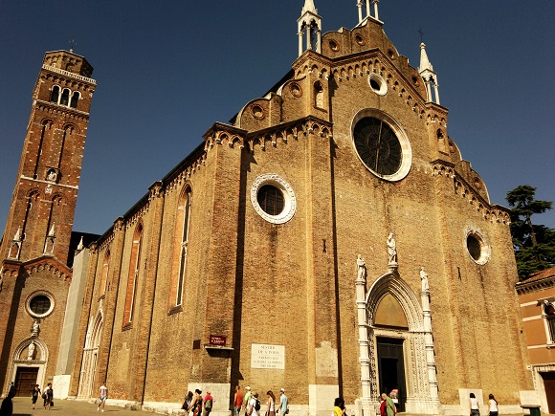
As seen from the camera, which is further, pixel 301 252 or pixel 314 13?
pixel 314 13

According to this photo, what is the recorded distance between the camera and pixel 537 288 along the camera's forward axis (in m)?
22.9

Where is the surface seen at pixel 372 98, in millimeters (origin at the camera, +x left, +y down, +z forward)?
(-4659, -5338, 22997)

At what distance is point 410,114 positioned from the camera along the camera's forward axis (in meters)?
24.5

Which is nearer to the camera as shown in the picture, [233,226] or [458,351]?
[233,226]

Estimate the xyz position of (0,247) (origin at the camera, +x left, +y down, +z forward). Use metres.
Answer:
(25.99, 3.68, 43.92)

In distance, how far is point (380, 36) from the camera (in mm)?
24850

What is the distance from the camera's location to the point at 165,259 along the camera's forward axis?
67.7 feet

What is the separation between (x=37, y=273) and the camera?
3590 centimetres

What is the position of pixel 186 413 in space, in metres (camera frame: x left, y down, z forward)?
(2.68, 6.03, 13.78)

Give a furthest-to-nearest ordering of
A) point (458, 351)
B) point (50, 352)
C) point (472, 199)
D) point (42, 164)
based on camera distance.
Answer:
point (42, 164)
point (50, 352)
point (472, 199)
point (458, 351)

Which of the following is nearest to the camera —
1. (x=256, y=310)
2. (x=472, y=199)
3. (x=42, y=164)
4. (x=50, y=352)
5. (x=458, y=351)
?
(x=256, y=310)

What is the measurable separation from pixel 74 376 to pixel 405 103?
2612 centimetres

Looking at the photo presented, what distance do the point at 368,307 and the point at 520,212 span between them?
68.8 ft

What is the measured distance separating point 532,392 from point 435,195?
10070 millimetres

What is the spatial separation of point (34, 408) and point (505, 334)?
903 inches

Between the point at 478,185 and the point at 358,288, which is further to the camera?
the point at 478,185

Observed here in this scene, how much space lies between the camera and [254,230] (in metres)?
17.2

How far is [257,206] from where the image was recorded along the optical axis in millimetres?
17558

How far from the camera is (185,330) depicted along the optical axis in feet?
56.1

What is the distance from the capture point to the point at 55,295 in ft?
118

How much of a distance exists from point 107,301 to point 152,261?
7.38m

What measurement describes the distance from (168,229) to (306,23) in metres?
11.3
